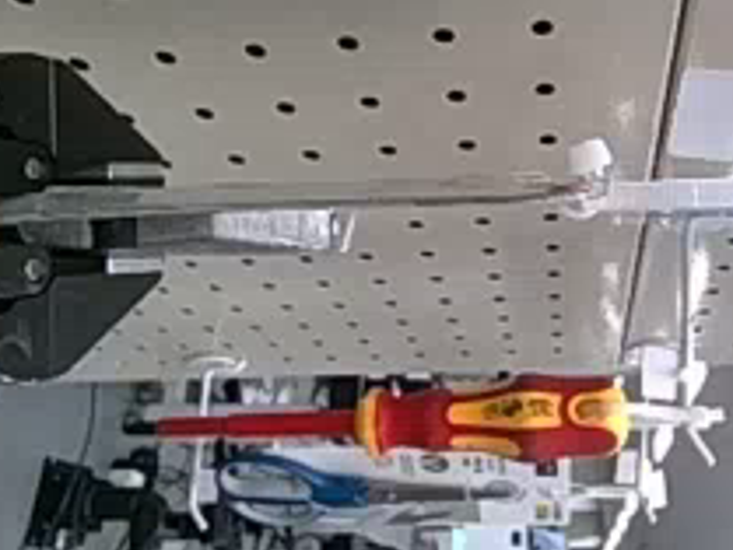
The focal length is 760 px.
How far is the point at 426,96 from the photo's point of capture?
0.807ft

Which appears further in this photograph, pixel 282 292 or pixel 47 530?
pixel 47 530

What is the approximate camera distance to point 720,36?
20.7 centimetres

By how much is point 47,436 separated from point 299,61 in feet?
7.218

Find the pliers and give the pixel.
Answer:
(250, 225)

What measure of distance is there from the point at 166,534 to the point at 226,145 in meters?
2.140

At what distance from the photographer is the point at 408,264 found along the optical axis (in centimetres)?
36.5

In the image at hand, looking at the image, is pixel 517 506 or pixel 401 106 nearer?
pixel 401 106

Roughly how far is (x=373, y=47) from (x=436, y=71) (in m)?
0.022

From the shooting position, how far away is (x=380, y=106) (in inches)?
9.97

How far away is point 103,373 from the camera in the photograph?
21.88 inches

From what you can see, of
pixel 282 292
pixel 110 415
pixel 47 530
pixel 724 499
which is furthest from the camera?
pixel 724 499

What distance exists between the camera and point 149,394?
2635 mm

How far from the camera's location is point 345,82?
9.58 inches

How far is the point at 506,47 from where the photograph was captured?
22.1 cm

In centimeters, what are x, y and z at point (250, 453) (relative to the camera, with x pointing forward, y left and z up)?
(45.5, 6.4, -10.1)

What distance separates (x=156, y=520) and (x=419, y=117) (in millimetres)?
2170

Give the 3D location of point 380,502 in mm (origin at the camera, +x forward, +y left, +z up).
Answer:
(460, -10, -134)
